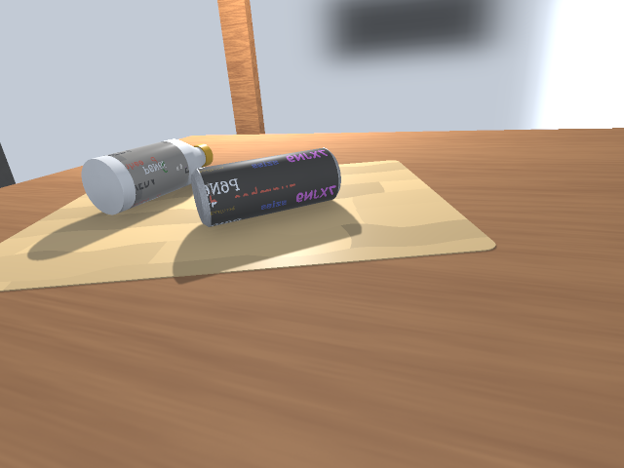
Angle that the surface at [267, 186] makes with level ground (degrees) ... 76 degrees
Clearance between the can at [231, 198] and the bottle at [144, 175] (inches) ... 3.1 inches
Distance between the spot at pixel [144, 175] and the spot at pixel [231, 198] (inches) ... 5.3 inches
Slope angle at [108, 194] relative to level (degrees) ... 90 degrees
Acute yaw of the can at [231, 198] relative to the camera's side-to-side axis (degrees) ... 26 degrees
